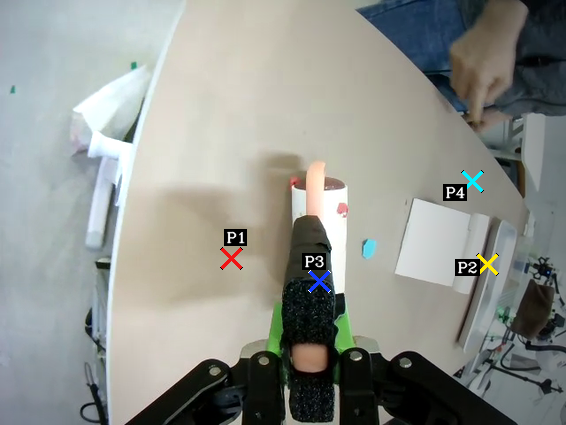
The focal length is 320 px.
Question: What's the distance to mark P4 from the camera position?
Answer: Around 53.2 cm.

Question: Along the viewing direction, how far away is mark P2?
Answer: Around 65.6 cm.

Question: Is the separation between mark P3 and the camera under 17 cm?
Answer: Yes.

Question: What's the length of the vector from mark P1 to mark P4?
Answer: Around 50.0 cm.

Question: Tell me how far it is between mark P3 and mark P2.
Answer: Around 72.5 cm.

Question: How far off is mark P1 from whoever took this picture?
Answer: Around 24.6 cm.

